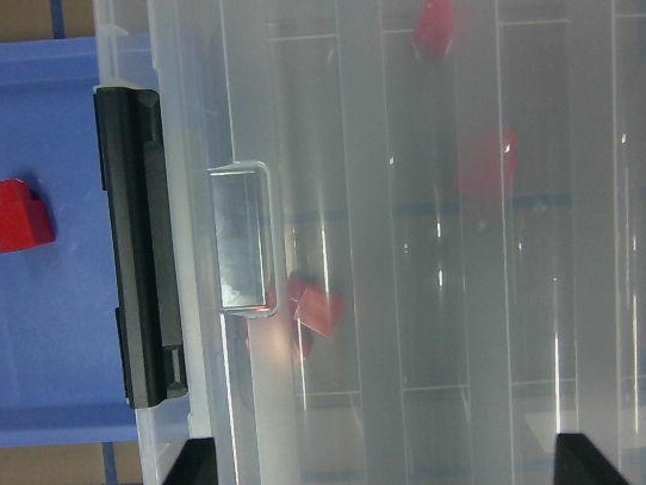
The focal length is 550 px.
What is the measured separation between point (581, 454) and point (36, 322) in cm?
47.0

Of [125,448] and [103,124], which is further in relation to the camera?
[125,448]

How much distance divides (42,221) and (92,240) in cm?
4.4

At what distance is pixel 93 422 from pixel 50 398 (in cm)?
4.7

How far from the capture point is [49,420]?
0.488m

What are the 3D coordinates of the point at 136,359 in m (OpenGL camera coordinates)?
(-0.102, -0.064, -0.306)

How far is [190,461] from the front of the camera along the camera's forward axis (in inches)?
5.17

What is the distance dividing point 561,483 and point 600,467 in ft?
0.060

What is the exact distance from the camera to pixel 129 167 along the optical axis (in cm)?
29.2

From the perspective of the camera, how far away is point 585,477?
0.124m

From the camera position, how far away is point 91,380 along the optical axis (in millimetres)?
489

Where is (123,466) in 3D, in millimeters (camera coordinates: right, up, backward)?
(-179, -201, -499)

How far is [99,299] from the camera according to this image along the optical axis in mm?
479

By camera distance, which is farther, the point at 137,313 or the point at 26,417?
the point at 26,417

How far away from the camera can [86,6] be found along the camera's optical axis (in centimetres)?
46.1

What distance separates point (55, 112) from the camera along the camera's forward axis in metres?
0.463

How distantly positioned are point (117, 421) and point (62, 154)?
0.759ft

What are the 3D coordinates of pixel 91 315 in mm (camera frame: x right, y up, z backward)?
(-199, -63, -481)

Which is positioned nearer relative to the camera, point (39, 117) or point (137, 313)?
point (137, 313)

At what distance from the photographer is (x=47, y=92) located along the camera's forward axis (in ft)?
1.516

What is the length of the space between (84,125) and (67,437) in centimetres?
26.7
